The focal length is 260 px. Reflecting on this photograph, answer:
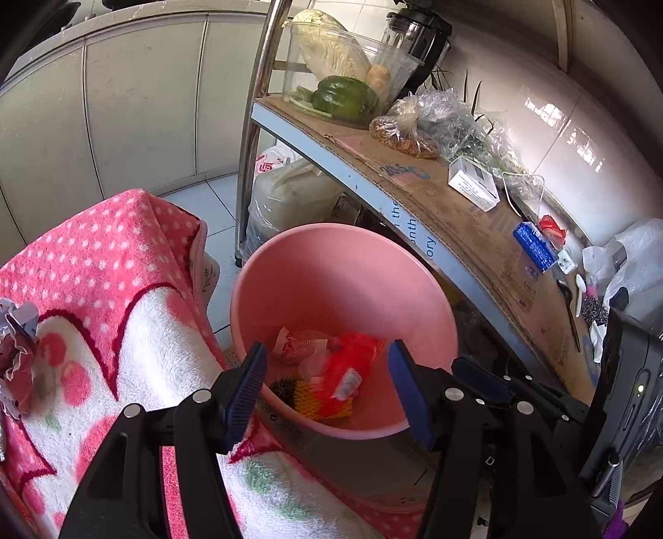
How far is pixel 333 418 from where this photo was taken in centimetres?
30.7

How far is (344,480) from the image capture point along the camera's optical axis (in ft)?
1.554

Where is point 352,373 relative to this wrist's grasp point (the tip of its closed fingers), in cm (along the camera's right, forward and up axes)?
(3.2, 21.0, -9.3)

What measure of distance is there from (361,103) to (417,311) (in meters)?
0.324

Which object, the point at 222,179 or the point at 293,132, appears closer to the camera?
the point at 293,132

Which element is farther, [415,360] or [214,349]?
[415,360]

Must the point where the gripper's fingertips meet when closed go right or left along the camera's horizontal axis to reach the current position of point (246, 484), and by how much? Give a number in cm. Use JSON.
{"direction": "left", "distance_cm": 4.2}

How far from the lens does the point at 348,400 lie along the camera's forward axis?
0.321 m

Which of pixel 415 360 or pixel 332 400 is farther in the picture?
pixel 332 400

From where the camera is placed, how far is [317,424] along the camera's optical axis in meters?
0.161

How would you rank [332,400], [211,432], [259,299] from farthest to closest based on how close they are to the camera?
[332,400] > [259,299] > [211,432]

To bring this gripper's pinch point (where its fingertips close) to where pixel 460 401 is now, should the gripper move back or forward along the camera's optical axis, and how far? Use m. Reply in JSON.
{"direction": "back", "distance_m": 0.060}

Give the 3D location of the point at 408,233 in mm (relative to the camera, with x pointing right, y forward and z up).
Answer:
(94, 290, 58)

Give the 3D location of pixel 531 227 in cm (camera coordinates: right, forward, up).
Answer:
(28.3, 27.0, 7.6)

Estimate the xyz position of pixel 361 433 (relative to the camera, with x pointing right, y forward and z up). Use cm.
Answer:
(2.4, 16.4, -11.2)

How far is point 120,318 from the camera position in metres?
0.129

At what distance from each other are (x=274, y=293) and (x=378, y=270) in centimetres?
13.3

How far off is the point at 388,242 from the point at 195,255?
0.220 metres

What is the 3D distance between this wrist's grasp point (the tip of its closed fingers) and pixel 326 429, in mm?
76

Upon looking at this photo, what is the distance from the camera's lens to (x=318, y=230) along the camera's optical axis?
28.1 centimetres

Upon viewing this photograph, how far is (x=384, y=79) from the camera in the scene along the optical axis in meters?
0.317

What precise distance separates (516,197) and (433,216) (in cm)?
31.0

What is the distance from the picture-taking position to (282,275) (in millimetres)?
294

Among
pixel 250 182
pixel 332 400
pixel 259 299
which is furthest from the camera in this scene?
pixel 250 182

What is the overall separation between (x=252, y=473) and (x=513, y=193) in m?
0.562

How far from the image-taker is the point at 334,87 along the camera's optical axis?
0.314 meters

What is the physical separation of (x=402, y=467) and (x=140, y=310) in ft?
2.223
